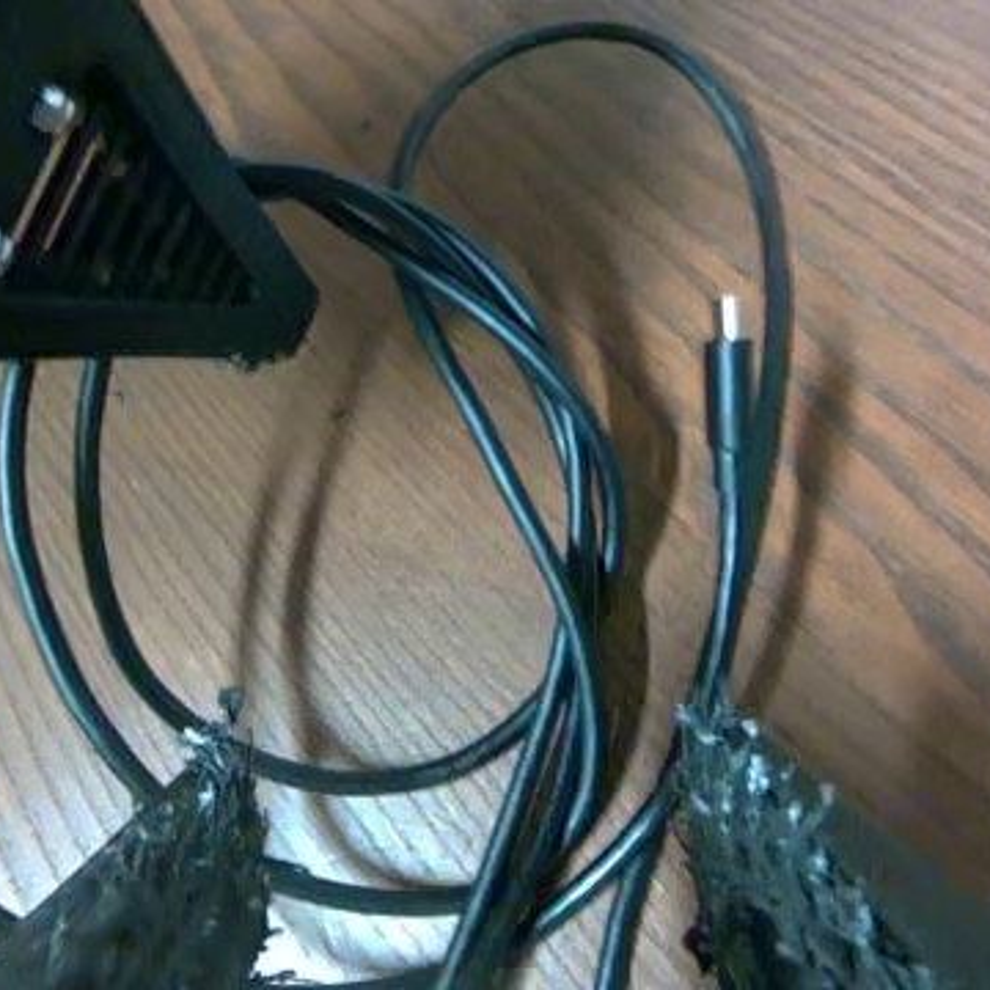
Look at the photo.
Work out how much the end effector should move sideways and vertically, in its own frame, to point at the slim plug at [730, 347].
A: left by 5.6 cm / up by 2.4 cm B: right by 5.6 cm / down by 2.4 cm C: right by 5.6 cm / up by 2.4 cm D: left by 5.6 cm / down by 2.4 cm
C
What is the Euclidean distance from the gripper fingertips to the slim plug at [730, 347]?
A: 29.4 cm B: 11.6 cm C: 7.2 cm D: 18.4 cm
B
